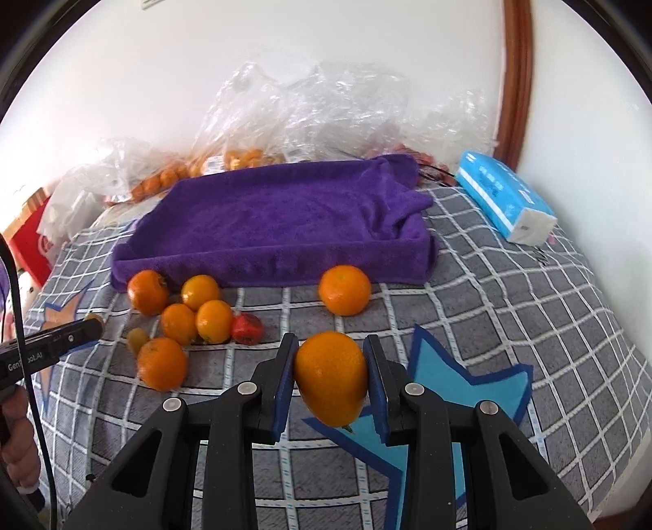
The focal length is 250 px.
- What is the distance between the camera and the purple-lined tray at <280, 261>? Use millimetres. Roughly is fine. Return JSON.
- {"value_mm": 206}
- What is the distance between the camera and the red fruit at <247, 328>? Use millimetres. Roughly is fine. Return JSON.
- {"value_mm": 170}
- What is the distance between the camera and point <478, 195>? Use millimetres. Roughly is fine. Return JSON.
- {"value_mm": 298}
- What is the distance between the camera and point <311, 156>? Use millimetres. Roughly is fine. Return JSON.
- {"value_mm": 381}
- What is the distance between the camera and point <523, 215>? Use millimetres. Roughly is fine. Return JSON.
- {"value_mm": 222}
- What is the distance between the camera and point <228, 353>? Use millimetres. Roughly is fine. Return JSON.
- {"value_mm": 173}
